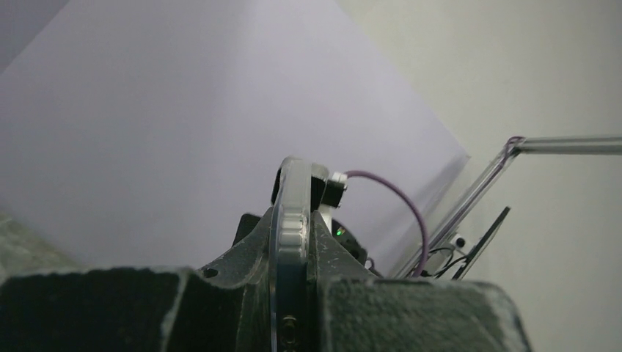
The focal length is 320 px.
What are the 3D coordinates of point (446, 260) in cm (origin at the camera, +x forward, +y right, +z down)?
(80.0, 34.6, 21.0)

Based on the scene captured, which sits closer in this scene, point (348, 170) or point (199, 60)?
point (199, 60)

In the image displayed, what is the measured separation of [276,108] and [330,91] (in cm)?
14.6

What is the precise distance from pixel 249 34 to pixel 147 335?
2.669ft

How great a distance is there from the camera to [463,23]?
926 mm

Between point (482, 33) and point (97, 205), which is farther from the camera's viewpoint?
point (482, 33)

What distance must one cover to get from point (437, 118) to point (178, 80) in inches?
27.07

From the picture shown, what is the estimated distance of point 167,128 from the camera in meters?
0.74

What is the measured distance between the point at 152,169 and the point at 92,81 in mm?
232

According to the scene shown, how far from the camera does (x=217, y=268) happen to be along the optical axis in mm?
78

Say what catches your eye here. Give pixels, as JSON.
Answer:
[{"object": "clear phone case", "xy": [292, 193]}]

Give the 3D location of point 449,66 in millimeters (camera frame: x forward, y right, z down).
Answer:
(926, 412, -329)

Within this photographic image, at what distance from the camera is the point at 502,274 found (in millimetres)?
1102

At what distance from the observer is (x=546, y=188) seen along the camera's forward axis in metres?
1.08

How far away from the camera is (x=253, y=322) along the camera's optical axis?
6.5 centimetres

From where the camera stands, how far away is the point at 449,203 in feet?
2.98

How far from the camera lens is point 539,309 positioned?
1.15 metres

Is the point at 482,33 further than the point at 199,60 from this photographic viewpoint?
Yes
